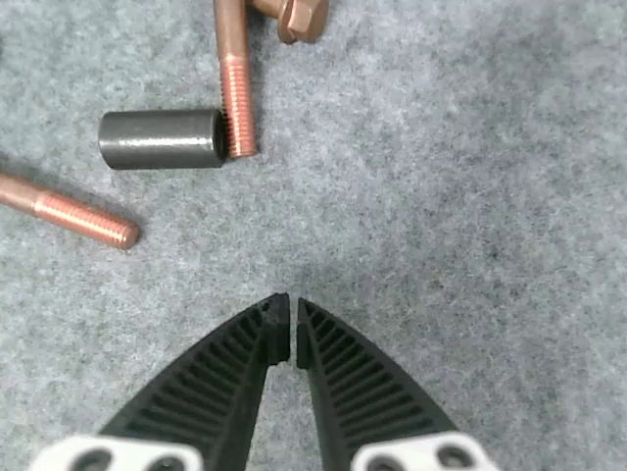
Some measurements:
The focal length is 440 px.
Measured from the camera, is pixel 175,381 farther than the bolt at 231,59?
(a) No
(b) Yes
(a)
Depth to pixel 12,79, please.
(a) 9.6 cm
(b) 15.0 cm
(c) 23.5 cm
(b)
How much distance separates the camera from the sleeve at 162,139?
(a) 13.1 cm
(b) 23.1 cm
(a)
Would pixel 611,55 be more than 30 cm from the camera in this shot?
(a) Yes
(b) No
(b)
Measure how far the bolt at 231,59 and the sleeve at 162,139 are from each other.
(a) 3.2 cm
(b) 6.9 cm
(a)
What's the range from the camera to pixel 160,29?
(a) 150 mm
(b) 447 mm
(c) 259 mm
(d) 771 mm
(a)
